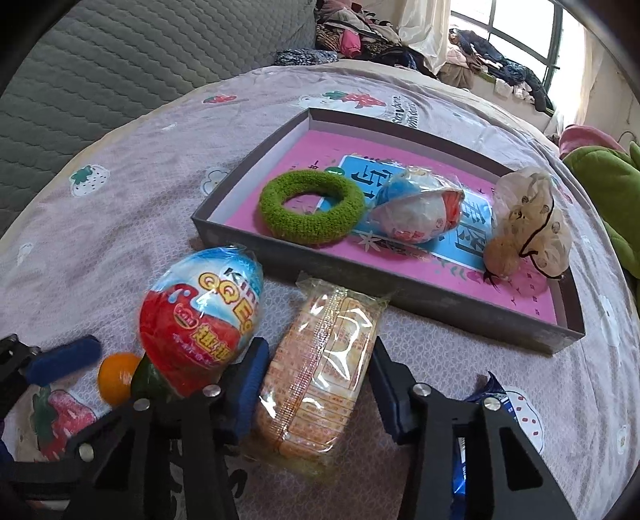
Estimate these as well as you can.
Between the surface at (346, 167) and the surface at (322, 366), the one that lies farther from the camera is the surface at (346, 167).
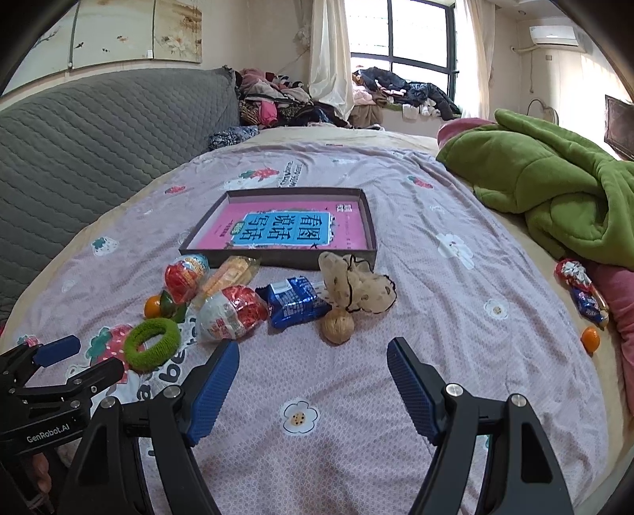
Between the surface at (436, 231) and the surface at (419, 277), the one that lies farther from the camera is the surface at (436, 231).
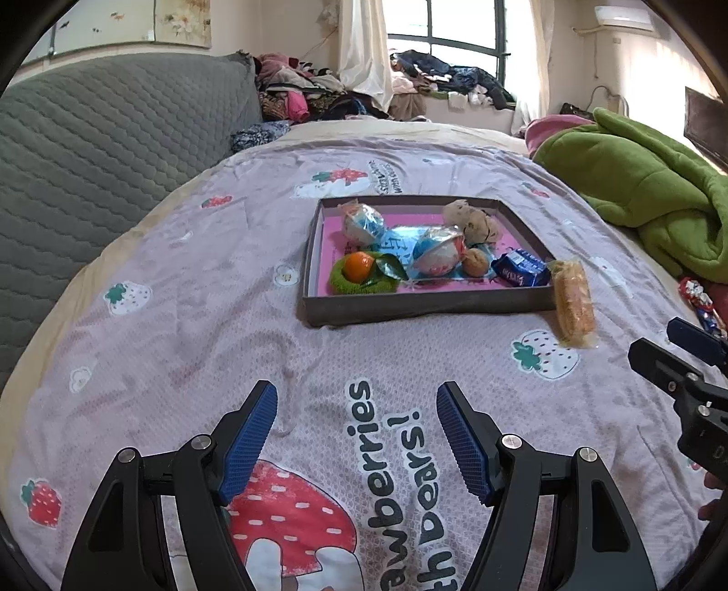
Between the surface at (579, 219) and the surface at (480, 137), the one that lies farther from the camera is the surface at (480, 137).
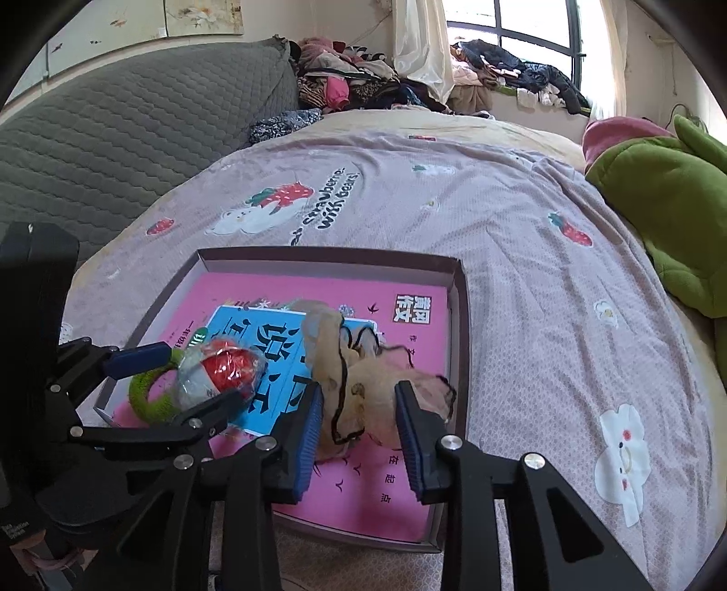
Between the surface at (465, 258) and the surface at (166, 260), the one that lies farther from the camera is the surface at (166, 260).
